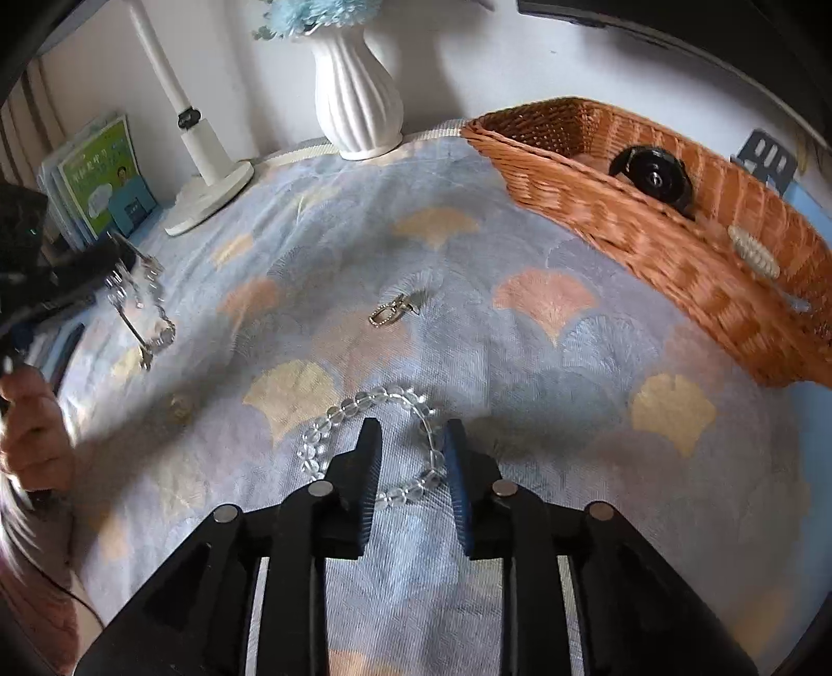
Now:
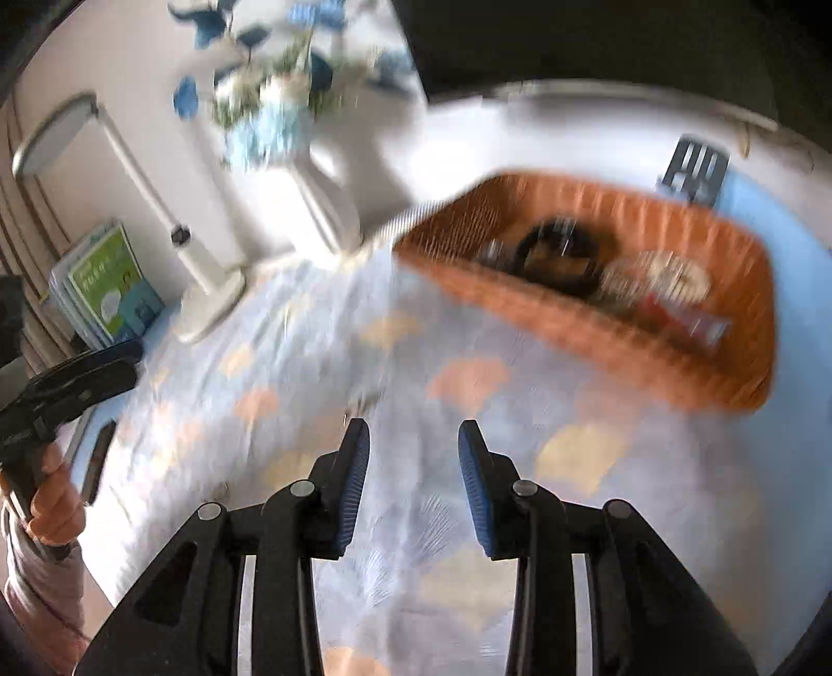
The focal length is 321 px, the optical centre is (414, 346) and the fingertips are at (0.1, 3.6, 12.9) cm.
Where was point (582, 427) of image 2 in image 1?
[675, 376]
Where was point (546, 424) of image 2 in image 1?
[639, 364]
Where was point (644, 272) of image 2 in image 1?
[726, 233]
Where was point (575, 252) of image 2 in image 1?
[667, 188]
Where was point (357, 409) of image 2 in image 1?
[392, 310]
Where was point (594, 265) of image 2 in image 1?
[685, 207]
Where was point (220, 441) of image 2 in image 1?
[197, 341]
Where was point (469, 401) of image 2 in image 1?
[548, 318]
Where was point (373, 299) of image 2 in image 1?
[415, 192]
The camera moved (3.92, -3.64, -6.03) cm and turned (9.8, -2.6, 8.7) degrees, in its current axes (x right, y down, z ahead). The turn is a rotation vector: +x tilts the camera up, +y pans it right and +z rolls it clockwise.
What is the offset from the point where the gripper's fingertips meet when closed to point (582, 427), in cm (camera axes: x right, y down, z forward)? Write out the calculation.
In image 1: (675, 376)
Lens distortion: too large to triangulate
Estimated depth ≈ 17.7 cm
Right of the camera ≈ 10.6 cm
Down from the camera ≈ 5.1 cm
Offset = (right, down, depth) − fingertips = (10.6, 5.1, 17.7) − (0.1, 3.6, 12.9) = (10.5, 1.5, 4.8) cm
Between the fingers? no
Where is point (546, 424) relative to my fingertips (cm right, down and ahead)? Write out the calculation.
In image 1: (639, 364)
Lens distortion: too large to triangulate
Estimated depth ≈ 18.7 cm
Right of the camera ≈ 8.4 cm
Down from the camera ≈ 5.0 cm
Offset = (right, down, depth) − fingertips = (8.4, 5.0, 18.7) − (0.1, 3.6, 12.9) = (8.3, 1.4, 5.8) cm
Between the fingers? no
